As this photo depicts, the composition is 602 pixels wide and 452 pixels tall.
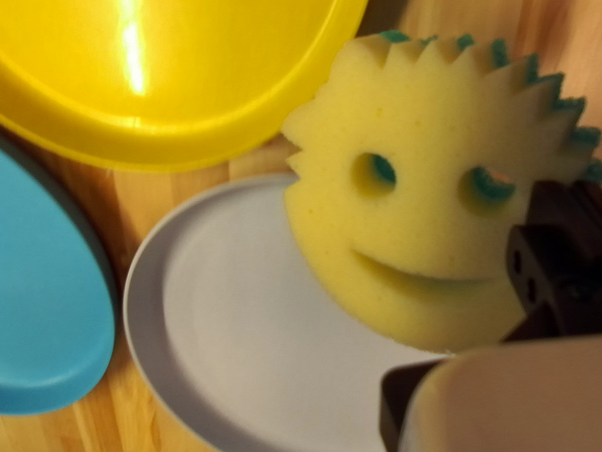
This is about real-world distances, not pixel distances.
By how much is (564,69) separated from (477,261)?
5.39 inches

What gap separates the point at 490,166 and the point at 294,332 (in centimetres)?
23.1

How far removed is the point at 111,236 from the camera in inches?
13.89

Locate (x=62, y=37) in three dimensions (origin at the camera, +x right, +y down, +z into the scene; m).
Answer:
(-0.121, -0.096, 0.292)

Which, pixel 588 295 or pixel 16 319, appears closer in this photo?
pixel 588 295

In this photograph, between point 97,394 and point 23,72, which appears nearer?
point 23,72

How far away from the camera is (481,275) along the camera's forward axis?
15.9 cm

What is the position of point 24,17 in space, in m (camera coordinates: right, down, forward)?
(-0.140, -0.106, 0.292)

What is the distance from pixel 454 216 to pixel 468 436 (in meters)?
0.095

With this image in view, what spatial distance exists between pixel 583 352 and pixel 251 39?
231 millimetres

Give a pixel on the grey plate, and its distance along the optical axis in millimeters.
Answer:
[264,337], 362 millimeters

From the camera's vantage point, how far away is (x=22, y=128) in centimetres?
30.0

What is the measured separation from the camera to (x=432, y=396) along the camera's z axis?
72mm

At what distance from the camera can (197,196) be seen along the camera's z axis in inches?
11.59

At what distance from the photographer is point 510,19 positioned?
239 millimetres

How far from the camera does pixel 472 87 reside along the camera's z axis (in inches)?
5.46

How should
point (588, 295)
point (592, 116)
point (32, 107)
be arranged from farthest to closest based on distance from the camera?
point (32, 107)
point (592, 116)
point (588, 295)

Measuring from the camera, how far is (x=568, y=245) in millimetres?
123
